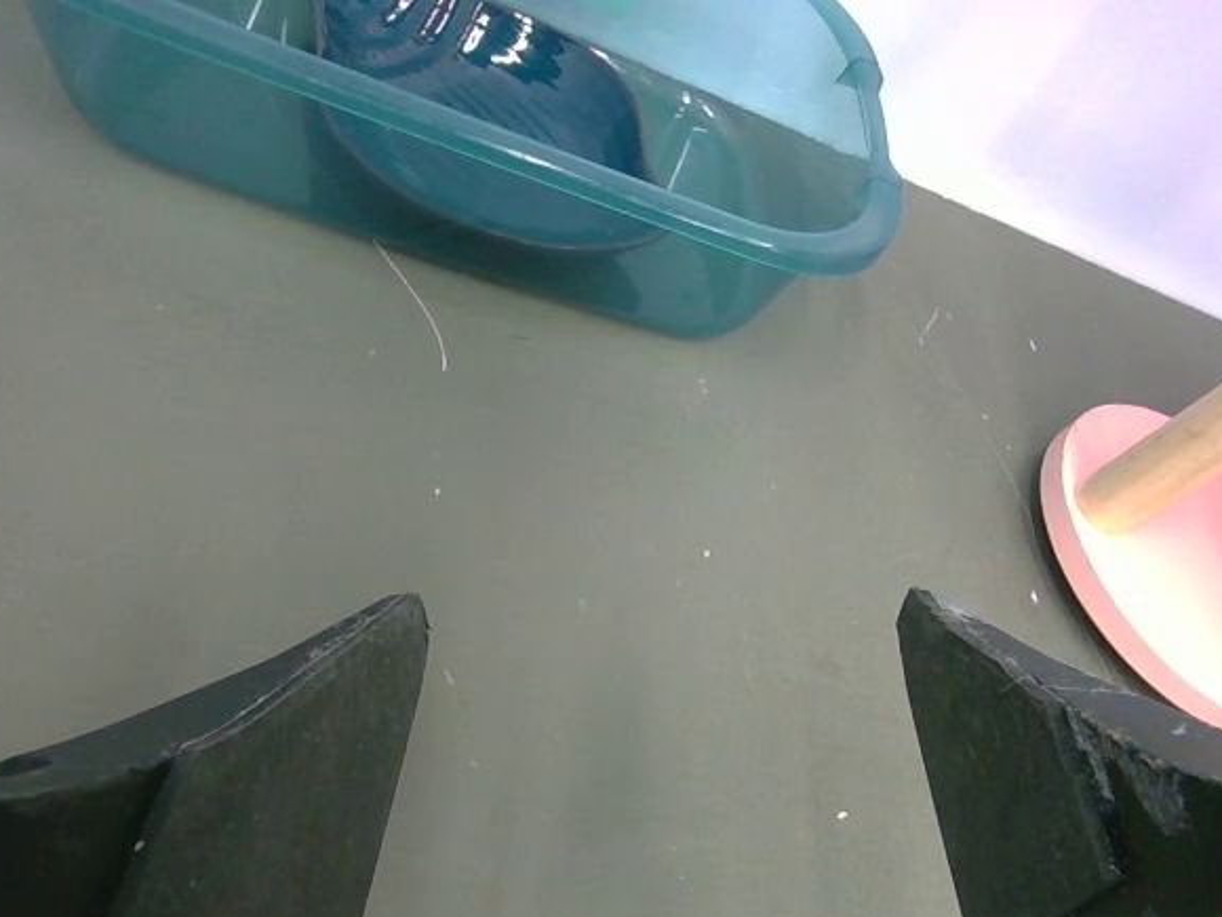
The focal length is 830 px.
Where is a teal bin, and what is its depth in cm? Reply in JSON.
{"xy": [312, 110], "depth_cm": 28.0}
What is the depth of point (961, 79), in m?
0.52
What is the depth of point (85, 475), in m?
0.25
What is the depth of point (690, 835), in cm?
26.3
